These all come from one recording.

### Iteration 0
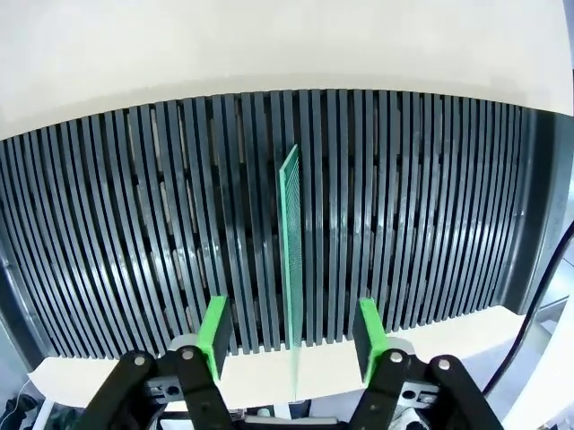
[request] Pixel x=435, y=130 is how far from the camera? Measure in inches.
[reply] I'd estimate 7.2 in.
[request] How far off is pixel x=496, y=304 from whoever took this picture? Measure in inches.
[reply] Around 9.7 in.
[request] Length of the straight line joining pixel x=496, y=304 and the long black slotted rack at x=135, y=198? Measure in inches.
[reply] roughly 12.0 in
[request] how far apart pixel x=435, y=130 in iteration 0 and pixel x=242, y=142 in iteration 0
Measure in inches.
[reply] Around 4.7 in, point to point.

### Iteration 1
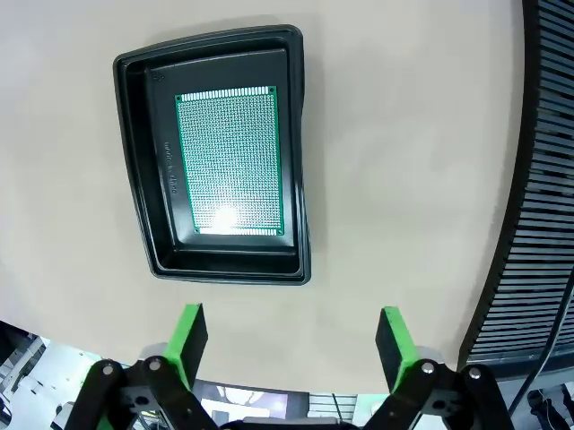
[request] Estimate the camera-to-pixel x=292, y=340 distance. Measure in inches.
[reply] It's roughly 12.6 in from the lens.
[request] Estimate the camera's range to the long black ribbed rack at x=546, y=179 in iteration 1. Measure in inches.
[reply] Estimated at 7.5 in.
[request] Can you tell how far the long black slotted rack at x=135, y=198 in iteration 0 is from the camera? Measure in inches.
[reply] Close to 6.9 in.
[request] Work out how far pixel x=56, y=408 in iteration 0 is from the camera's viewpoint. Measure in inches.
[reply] It's roughly 50.7 in from the lens.
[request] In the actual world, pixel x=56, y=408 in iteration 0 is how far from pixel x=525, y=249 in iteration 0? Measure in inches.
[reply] The distance is about 84.3 in.
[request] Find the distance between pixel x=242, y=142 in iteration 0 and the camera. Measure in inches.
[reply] The depth is 7.0 in.
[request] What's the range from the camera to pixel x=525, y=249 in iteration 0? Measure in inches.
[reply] 8.6 in, roughly.
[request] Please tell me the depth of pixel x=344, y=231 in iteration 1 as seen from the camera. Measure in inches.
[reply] 10.2 in.
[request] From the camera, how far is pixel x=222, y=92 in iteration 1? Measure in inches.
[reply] Maybe 8.8 in.
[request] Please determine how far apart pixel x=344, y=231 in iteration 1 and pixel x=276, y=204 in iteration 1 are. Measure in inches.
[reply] Roughly 2.3 in.
